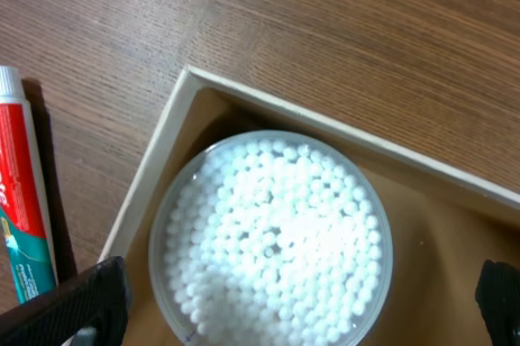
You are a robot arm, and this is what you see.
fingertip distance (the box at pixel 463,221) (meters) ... 0.13
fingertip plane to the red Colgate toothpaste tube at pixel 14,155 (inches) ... 4
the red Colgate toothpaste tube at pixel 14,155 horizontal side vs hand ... left
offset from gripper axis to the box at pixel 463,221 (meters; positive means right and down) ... (0.08, 0.05)
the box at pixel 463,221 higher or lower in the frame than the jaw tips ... higher
